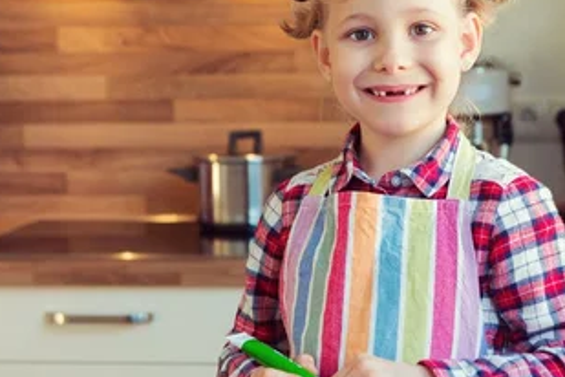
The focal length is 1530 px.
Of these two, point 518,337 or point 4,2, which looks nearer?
point 518,337

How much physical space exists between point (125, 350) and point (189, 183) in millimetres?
609

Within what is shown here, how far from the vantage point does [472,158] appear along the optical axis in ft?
4.90

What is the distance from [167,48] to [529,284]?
1735 millimetres

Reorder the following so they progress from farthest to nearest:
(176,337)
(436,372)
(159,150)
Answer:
1. (159,150)
2. (176,337)
3. (436,372)

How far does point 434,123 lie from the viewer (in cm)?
147

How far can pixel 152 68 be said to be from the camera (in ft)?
10.1

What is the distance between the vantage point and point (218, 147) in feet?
10.0

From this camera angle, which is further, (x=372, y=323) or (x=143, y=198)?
(x=143, y=198)

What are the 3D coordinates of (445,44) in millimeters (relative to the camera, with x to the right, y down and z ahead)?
(152, -135, 1429)

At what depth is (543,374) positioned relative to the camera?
1360 millimetres

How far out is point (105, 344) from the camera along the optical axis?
2558mm

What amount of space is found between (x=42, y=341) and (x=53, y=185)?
0.62 metres

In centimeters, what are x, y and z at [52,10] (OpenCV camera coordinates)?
(-46, -36, 309)

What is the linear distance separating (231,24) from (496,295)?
5.44 feet

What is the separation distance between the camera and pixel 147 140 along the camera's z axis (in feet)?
10.1

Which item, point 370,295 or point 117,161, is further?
point 117,161

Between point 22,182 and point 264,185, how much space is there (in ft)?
1.95

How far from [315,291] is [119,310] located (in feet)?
3.73

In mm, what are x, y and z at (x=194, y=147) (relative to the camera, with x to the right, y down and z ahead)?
(-174, -82, 3071)

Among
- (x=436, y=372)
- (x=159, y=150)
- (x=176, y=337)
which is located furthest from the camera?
(x=159, y=150)

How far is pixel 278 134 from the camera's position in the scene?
3030mm

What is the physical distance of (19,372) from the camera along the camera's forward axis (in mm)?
2593
